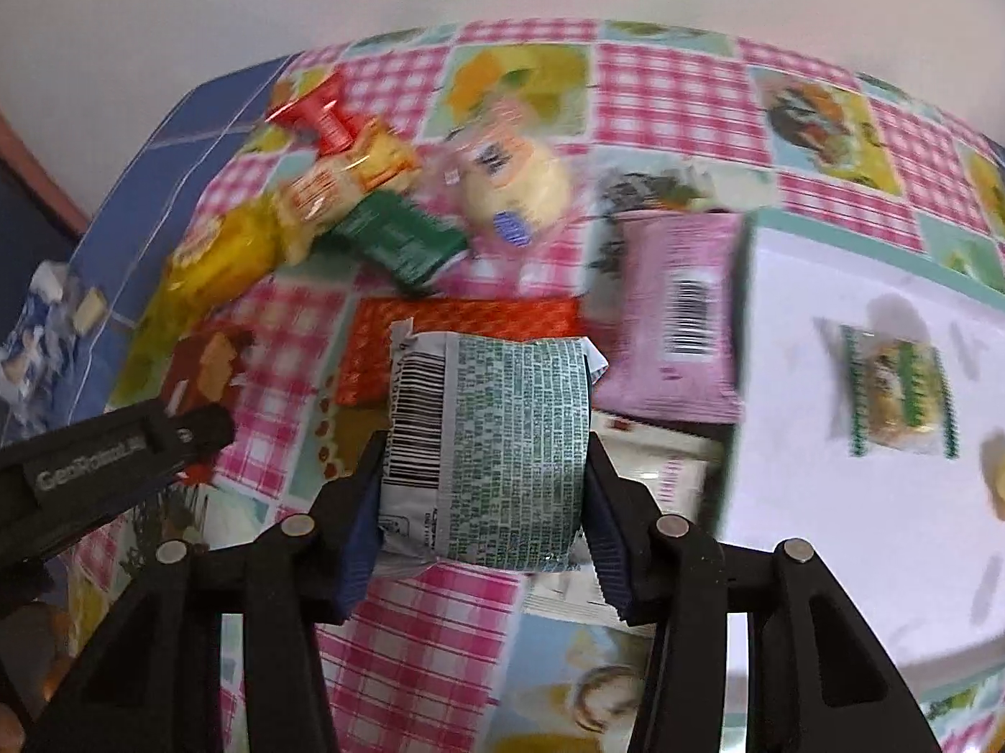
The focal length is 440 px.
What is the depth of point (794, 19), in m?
0.24
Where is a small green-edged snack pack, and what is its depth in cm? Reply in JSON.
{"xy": [385, 229], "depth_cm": 22.5}
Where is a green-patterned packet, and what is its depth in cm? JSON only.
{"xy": [485, 455], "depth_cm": 9.8}
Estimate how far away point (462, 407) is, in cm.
10.2
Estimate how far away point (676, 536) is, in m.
0.07
